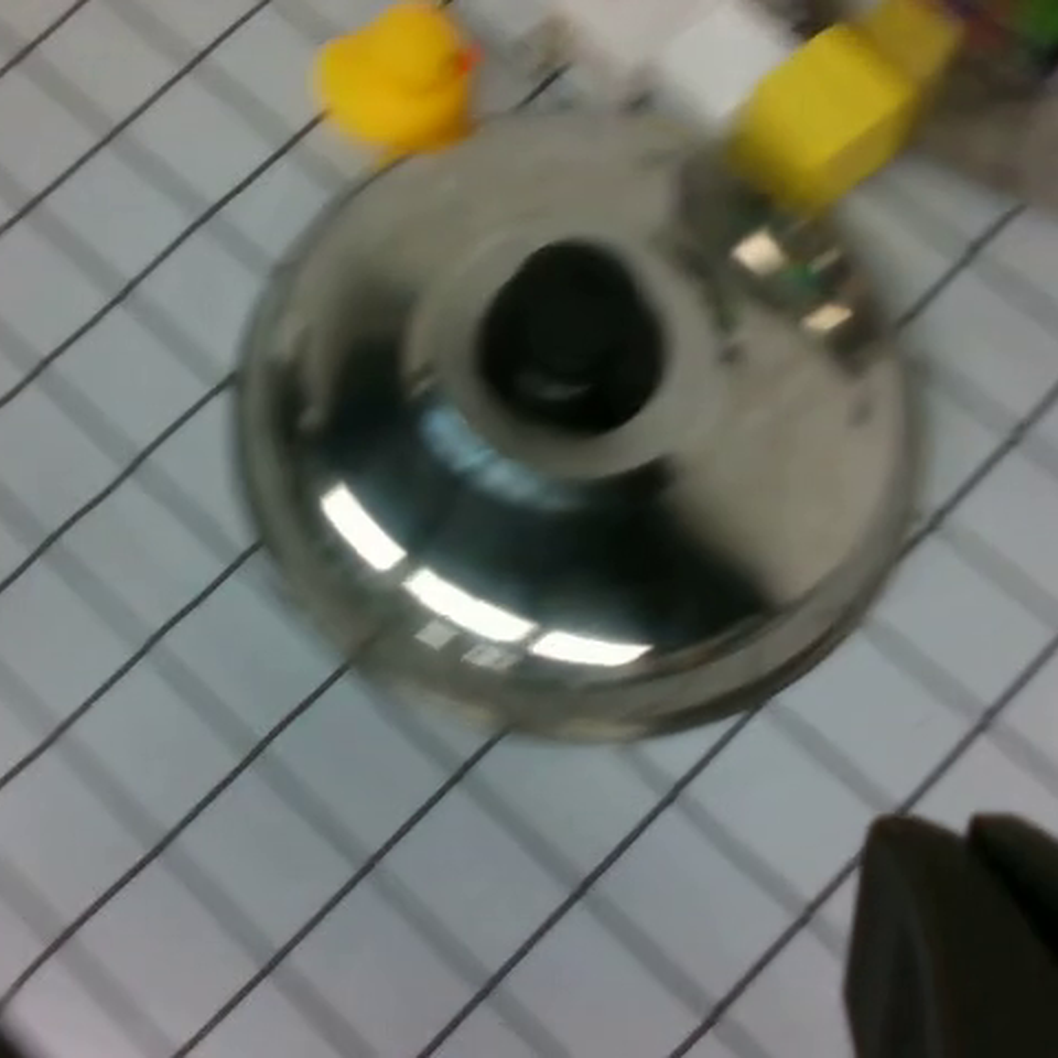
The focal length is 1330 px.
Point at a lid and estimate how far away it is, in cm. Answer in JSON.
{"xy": [576, 452], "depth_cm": 38.3}
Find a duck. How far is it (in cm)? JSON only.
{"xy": [395, 78], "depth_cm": 44.1}
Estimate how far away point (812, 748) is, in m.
0.391
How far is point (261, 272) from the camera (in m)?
0.452
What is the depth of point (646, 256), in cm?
40.7
